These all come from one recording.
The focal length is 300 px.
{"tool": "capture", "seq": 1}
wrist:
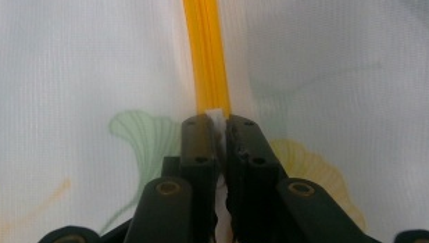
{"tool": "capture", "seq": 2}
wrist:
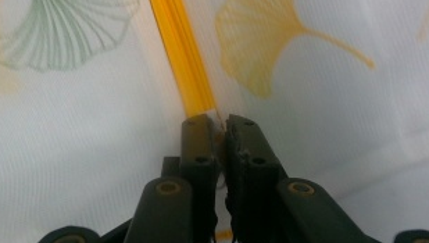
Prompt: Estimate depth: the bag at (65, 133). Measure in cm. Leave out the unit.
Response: 10.8

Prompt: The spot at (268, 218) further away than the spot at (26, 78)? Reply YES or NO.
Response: NO

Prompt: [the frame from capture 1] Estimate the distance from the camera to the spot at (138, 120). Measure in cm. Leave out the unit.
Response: 10.1

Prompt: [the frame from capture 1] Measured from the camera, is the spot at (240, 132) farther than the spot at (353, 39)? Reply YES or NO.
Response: NO

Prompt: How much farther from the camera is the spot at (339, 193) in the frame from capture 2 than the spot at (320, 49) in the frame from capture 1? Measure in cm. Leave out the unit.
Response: 2.1

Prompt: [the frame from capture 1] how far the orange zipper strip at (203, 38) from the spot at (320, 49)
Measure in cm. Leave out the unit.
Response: 3.8

